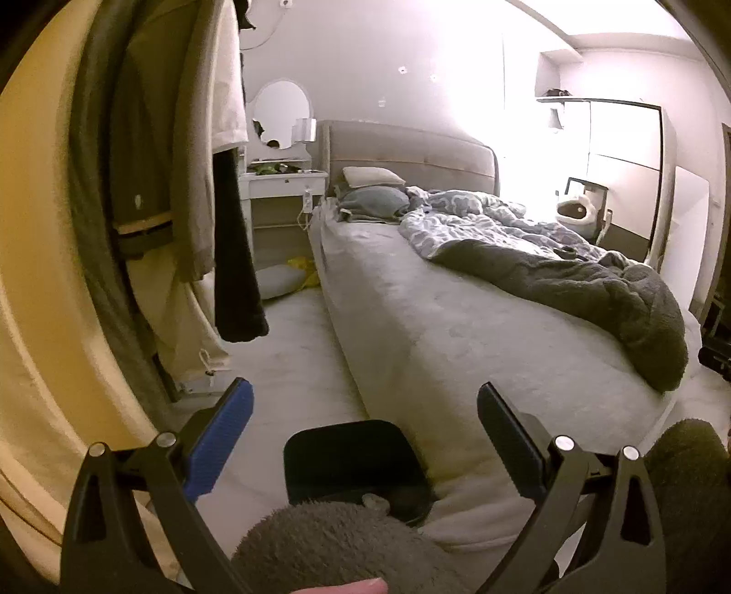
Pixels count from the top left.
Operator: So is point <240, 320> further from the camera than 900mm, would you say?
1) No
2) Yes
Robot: 1)
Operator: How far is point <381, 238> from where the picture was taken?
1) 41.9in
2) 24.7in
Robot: 1)
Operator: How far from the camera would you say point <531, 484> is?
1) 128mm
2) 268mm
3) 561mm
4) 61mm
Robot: 4)
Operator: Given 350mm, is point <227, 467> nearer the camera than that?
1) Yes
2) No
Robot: 2)
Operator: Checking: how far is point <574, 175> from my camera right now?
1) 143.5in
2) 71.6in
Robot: 2)
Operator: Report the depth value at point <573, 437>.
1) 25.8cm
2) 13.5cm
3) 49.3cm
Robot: 1)
